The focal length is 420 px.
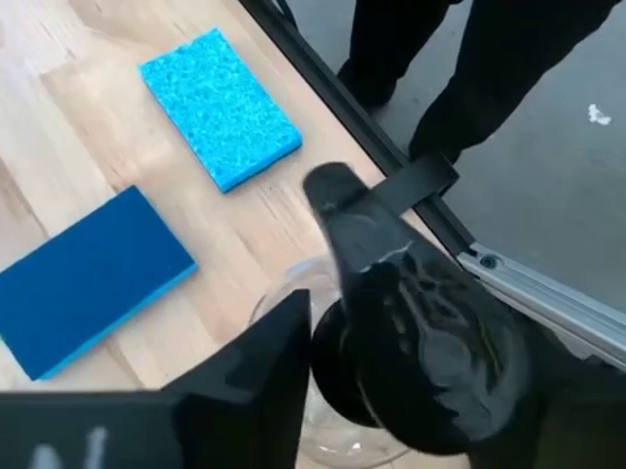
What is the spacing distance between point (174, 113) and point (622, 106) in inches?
60.62

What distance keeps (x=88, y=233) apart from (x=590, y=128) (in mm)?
1471

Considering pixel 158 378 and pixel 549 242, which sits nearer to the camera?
pixel 158 378

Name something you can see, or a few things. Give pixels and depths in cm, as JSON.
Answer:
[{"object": "rough light-blue sponge", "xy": [219, 107], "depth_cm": 28.3}, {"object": "dark-blue sponge", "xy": [82, 282], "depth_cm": 24.9}, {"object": "small pump bottle", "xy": [406, 345], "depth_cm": 6.2}]

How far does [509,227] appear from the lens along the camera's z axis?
1.169 m

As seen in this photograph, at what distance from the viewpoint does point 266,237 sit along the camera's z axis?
0.273 metres

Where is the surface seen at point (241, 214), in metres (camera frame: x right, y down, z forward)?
(-0.046, -0.013, 0.278)

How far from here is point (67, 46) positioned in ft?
1.014

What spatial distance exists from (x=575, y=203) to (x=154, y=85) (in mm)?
1271

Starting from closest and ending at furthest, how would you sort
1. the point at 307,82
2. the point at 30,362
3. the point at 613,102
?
the point at 30,362 → the point at 307,82 → the point at 613,102

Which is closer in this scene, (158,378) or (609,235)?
(158,378)

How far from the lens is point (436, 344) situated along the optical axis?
0.199ft

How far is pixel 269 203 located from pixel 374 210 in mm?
205

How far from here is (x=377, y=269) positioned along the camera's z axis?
0.068 meters

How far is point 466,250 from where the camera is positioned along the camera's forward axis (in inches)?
10.83

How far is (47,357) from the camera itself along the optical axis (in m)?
0.236

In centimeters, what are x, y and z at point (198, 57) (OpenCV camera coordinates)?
(-7.7, -12.0, 29.3)

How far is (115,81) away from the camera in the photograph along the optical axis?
302mm
